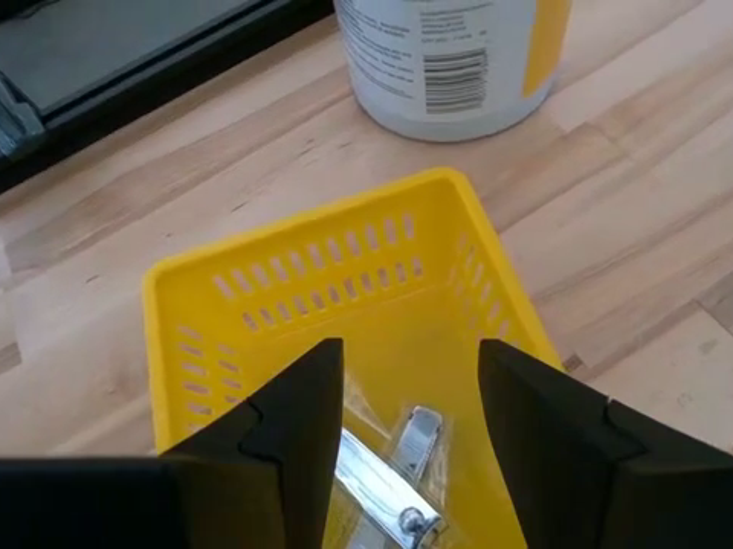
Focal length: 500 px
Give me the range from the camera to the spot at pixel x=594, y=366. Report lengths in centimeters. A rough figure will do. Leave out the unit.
19
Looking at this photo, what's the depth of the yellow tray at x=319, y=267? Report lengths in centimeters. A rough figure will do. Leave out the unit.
18
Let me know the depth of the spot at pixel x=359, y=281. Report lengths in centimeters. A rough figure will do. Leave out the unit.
19
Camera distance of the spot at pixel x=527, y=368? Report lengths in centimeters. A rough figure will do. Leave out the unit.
9
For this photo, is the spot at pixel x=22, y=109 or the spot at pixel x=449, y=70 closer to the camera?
spot at pixel x=449, y=70
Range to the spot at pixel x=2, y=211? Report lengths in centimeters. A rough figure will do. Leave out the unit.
27
